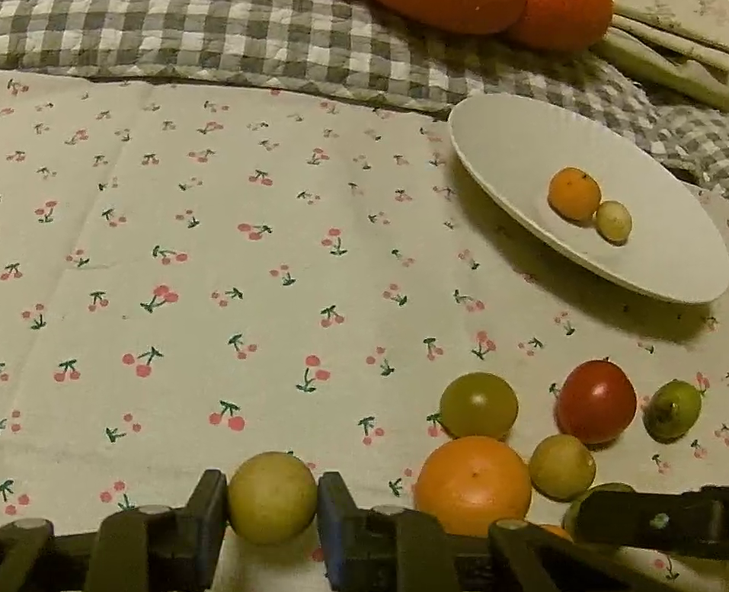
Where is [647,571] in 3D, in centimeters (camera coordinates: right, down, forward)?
(12.8, 11.3, 20.3)

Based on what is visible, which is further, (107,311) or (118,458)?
(107,311)

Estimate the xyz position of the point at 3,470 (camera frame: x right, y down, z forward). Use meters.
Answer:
(-0.129, 0.062, 0.167)

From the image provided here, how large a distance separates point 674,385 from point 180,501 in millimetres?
239

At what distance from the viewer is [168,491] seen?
0.18m

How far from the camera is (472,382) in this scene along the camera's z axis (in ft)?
0.73

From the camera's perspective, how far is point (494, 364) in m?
0.26

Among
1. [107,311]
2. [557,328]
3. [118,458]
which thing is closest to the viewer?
[118,458]

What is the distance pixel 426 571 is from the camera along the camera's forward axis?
0.08 meters

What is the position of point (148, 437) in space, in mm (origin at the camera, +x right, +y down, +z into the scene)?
(-79, 52, 195)

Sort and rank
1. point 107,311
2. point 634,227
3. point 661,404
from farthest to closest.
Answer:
1. point 634,227
2. point 661,404
3. point 107,311

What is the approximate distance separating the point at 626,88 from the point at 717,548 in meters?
0.51

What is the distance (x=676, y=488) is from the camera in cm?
23.8

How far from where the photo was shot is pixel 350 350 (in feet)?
0.81

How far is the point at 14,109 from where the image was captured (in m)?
0.33

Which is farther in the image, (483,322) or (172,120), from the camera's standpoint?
(172,120)

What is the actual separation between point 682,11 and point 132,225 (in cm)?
67.7

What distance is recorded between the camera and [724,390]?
29.9 centimetres

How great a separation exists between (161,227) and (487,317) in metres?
0.17

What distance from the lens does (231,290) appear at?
10.15 inches

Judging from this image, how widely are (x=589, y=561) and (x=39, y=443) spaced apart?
186mm

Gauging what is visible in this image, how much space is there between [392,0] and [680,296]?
289 mm

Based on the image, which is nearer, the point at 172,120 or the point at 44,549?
the point at 44,549
